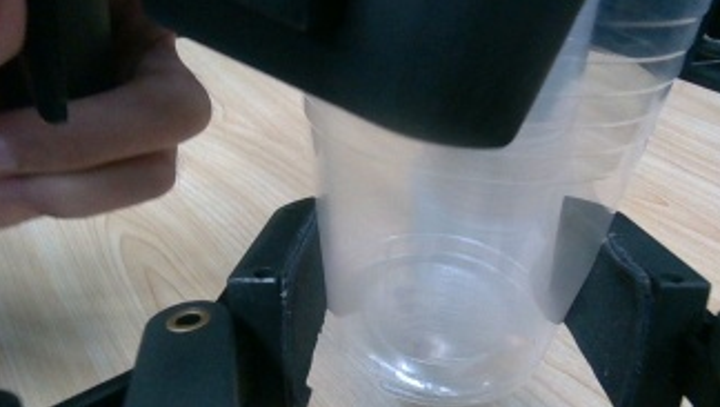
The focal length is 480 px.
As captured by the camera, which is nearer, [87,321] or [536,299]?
[536,299]

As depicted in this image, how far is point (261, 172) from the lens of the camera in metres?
0.367

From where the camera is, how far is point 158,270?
0.981ft

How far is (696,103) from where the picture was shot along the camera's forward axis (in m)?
0.411

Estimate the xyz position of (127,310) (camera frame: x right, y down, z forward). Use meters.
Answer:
(-0.129, 0.060, 0.279)

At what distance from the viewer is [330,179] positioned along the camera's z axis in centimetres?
8.3

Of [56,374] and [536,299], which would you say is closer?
[536,299]

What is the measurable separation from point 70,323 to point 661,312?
0.293 m

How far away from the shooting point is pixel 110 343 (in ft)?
0.863

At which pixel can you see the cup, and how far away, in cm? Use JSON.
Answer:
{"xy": [447, 281], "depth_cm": 8.4}

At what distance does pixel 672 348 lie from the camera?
0.074m

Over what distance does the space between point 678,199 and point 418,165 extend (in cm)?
32.8

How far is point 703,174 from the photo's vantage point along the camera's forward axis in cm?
33.8

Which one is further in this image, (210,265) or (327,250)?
(210,265)

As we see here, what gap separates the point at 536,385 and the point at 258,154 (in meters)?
0.260

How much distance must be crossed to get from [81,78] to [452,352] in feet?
0.415

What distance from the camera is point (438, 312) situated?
8.8cm

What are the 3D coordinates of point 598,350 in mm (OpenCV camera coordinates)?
(45, 27, 86)
